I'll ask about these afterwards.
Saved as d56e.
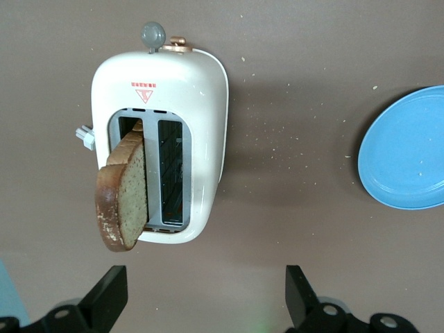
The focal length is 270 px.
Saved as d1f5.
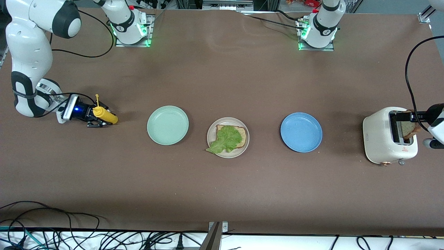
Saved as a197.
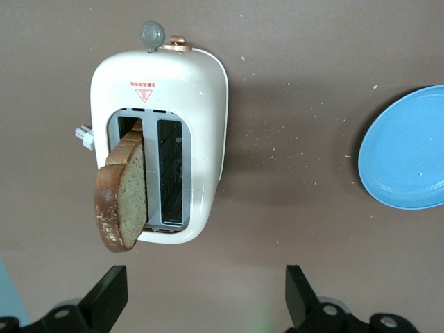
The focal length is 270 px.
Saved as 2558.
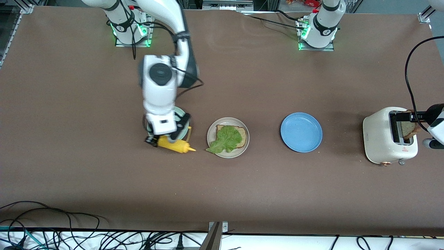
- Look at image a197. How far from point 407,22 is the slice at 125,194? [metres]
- Roughly 0.409 m in a straight line.
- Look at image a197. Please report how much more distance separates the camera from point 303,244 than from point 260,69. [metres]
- by 0.126 m
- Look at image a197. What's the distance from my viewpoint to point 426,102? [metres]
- The camera is 0.383 m from point 426,102.
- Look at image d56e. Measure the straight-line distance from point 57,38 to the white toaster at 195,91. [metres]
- 0.285 m or so.
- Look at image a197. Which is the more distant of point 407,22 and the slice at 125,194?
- Point 407,22 lies farther out.
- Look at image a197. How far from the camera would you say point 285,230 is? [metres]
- Its depth is about 0.503 m.
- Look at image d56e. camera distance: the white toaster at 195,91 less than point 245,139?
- Yep
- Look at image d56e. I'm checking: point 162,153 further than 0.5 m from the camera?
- Nope
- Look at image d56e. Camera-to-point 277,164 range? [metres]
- Roughly 0.450 m from the viewpoint.
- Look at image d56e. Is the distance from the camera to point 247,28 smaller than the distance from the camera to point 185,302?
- Yep
